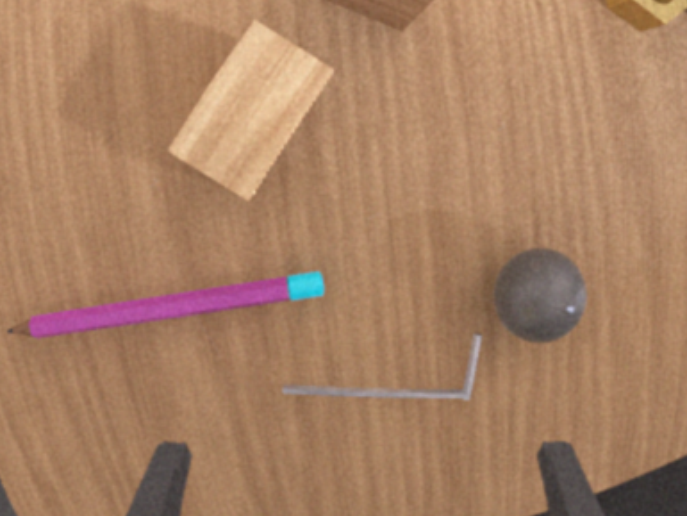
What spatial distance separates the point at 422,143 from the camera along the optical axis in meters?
0.201

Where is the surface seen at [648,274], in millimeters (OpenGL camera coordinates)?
(156, -7, -227)

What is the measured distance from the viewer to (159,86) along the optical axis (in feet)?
0.601

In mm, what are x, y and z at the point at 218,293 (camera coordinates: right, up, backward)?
(-48, -14, -192)

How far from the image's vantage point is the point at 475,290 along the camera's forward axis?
0.215m

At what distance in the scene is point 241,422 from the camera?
211 mm

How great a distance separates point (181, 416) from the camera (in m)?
0.207

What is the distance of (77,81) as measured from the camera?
0.177 m

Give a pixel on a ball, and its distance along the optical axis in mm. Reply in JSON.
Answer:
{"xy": [539, 295], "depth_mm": 180}

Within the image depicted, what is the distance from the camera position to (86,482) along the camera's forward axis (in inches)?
8.11

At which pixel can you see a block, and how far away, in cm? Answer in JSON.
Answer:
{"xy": [250, 109], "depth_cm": 15.7}

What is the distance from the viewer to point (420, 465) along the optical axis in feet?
0.745

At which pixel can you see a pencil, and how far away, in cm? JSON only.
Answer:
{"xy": [173, 306], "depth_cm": 18.9}

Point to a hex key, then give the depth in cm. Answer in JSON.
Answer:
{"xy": [398, 393], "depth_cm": 21.4}
